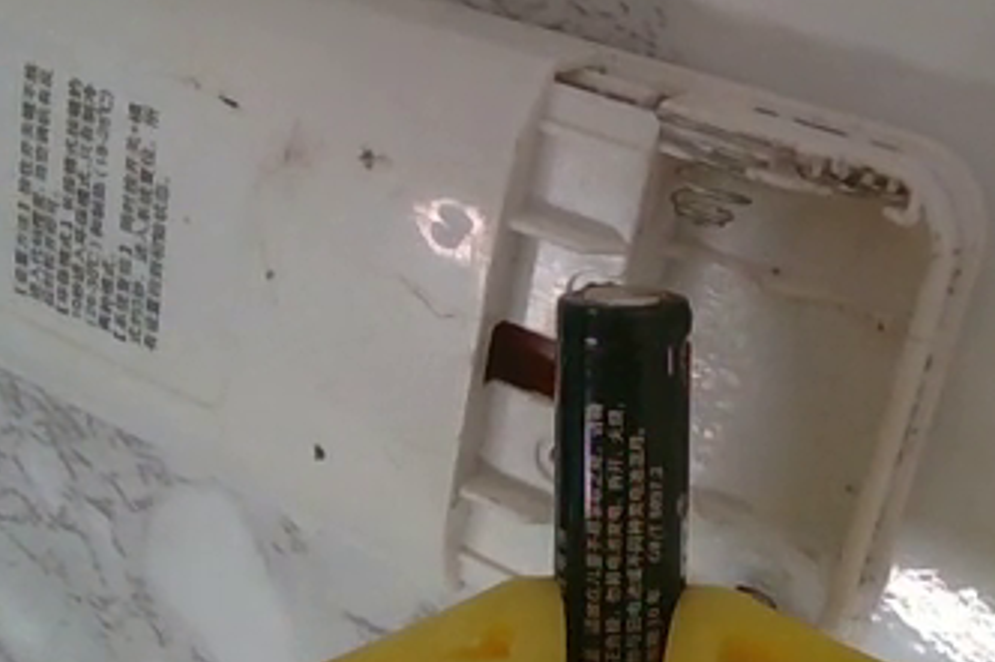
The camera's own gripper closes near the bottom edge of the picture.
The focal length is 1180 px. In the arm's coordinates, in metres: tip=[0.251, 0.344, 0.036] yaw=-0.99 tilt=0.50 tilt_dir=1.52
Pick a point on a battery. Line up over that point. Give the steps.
Battery: pixel (618, 333)
Spot straight below the gripper: (692, 562)
Error right in the picture ≈ 0.002 m
Error up in the picture ≈ 0.026 m
Picture right, in the arm's axes = (cos(yaw), sin(yaw)) = (cos(-0.99), sin(-0.99)) = (0.549, -0.836)
Picture up, in the arm's axes = (-sin(yaw), cos(yaw)) = (0.836, 0.549)
Move = error right × picture right + error up × picture up = 0.002 × (0.549, -0.836) + 0.026 × (0.836, 0.549) = (0.023, 0.013) m
Target = tip + move = (0.251, 0.344) + (0.023, 0.013) = (0.274, 0.357) m
Distance to move = √(0.023² + 0.013²) = 0.026 m
Lined up before moving (within 0.02 m)? 0.026 ≥ 0.02, so no
